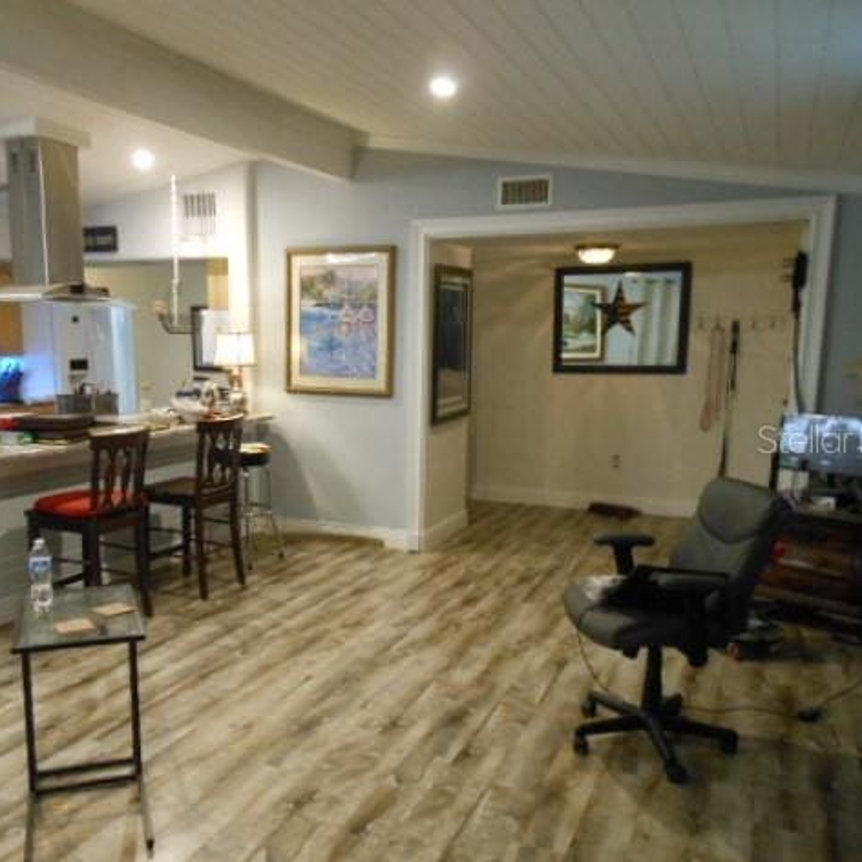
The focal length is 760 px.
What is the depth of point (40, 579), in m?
2.56
